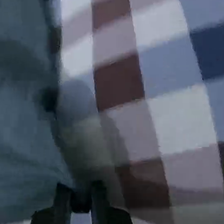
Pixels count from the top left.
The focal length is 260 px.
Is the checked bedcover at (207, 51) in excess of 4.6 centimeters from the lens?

Yes

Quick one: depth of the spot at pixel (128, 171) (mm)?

112

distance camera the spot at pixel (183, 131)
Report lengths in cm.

10.2

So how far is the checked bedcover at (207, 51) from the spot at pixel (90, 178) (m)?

0.079

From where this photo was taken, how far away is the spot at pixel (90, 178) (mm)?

120

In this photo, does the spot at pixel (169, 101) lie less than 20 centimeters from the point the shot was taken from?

Yes

